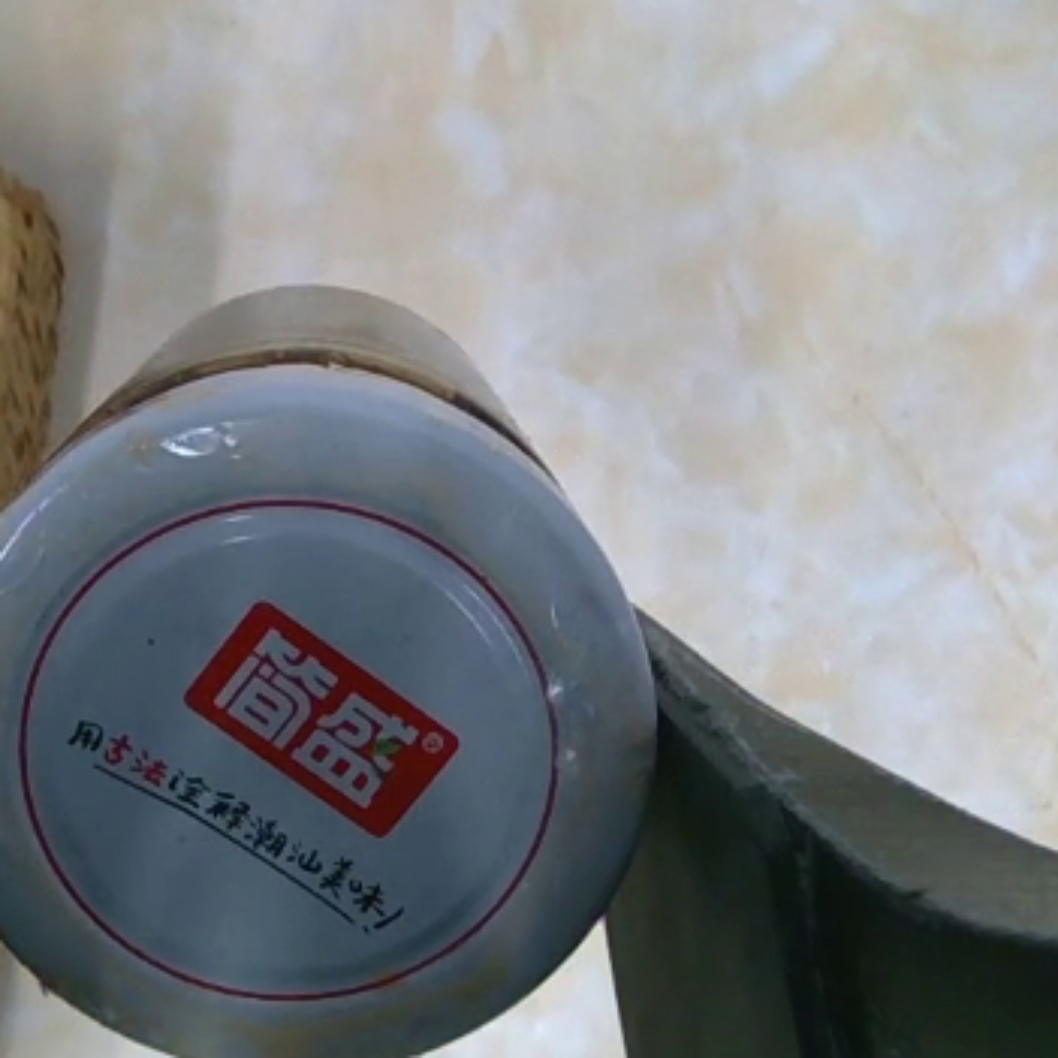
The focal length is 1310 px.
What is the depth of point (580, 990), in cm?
35.4
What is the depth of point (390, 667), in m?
0.104
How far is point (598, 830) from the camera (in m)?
0.107
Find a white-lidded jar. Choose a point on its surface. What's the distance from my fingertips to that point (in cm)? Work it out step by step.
Where the fingertips would meet: pixel (303, 620), depth ≈ 14.9 cm
White-lidded jar: pixel (287, 700), depth ≈ 10.4 cm
Forward = object depth − fingertip depth = 10.4 − 14.9 = -4.5 cm
Right of the fingertips ≈ 0.0 cm
Down from the fingertips ≈ 0.0 cm
Total distance = √(forward² + right² + down²) = √((-4.5)² + 0.0² + 0.0²) = 4.5 cm
